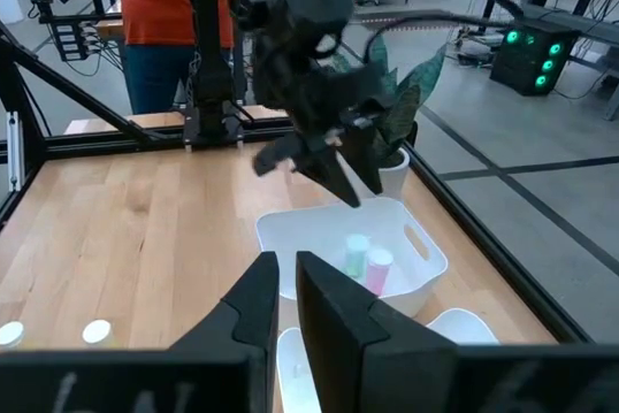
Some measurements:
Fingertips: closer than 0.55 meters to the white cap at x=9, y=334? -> Yes.
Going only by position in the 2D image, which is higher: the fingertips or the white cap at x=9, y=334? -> The fingertips.
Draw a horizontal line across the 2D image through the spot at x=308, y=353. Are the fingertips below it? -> No.
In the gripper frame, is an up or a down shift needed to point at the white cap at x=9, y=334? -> Down.
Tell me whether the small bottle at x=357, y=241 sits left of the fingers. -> No.
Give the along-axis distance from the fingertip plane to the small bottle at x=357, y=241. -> Roughly 31.6 centimeters.
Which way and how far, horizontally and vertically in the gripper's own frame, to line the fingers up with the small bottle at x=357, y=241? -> Right: 11.5 centimeters / down: 14.8 centimeters.
